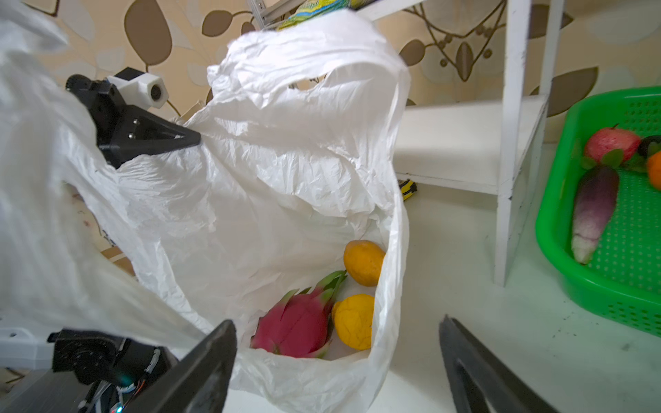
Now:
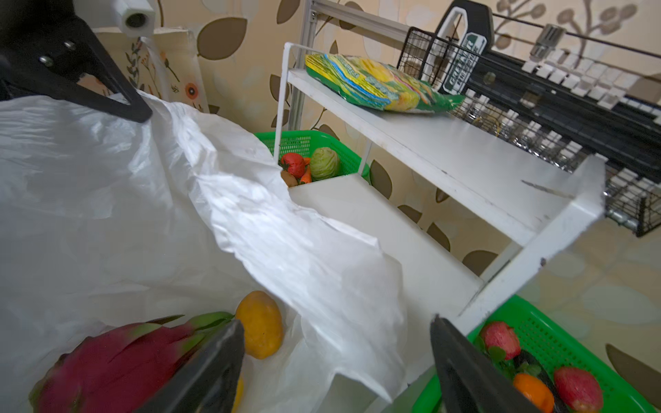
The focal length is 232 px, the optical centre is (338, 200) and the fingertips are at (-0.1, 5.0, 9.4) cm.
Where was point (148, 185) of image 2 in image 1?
[225, 186]
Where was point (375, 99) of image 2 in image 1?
[339, 3]
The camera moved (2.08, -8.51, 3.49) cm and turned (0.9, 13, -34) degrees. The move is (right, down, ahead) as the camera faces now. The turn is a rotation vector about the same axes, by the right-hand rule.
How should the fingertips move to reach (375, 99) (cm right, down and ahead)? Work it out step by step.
Match in image 1: (339, 3)
Lens distortion: small
With the camera's turn undone = (339, 3) rotated by (-0.9, -13, 34) degrees = (395, 33)
Disparity in y = 33 − 99 = -66 px
Pixels from centre = 33 − 200 = -167 px
Depth = (focal length × move down − pixels from centre × move ahead) ÷ disparity = (232 × (-8.51) − (-167) × 3.49) ÷ (-66) = (-1974.32 − (-582.83)) ÷ (-66) = -1391.49 ÷ (-66) = 21.1 cm
Right of the camera ≈ 3.3 cm
Down from the camera ≈ -8.6 cm
From the fingertips = (right, down, depth) − fingertips = (3.3, -8.6, 21.1) − (-0.1, 5.0, 9.4) = (3.4, -13.6, 11.7) cm
Between the fingers? no
